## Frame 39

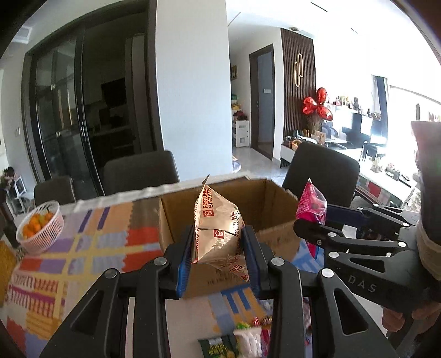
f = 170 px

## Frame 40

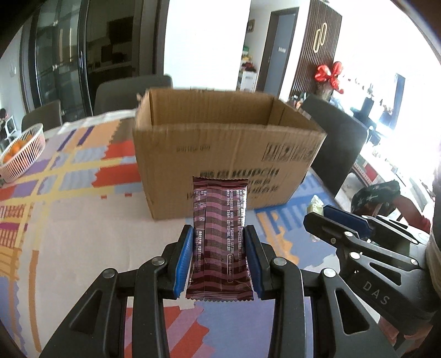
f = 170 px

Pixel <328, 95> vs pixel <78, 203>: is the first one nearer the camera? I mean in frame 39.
No
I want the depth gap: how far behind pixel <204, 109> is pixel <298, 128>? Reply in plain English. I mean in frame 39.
Around 113 centimetres, I think.
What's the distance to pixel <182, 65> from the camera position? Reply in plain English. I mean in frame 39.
The camera is 106 centimetres from pixel <182, 65>.
